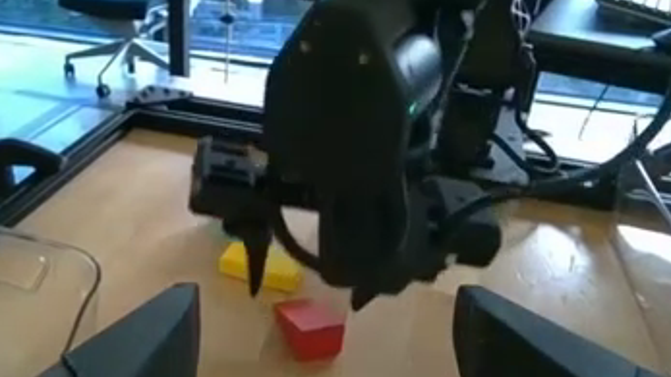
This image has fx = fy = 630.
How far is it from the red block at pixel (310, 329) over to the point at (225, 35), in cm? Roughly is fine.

approx. 279cm

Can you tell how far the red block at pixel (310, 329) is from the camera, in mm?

approx. 414mm

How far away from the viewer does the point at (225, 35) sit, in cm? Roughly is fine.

approx. 302cm

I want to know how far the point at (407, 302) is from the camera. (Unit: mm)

approx. 493mm

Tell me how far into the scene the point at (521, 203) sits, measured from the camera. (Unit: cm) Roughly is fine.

approx. 66cm

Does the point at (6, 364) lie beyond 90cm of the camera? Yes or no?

no

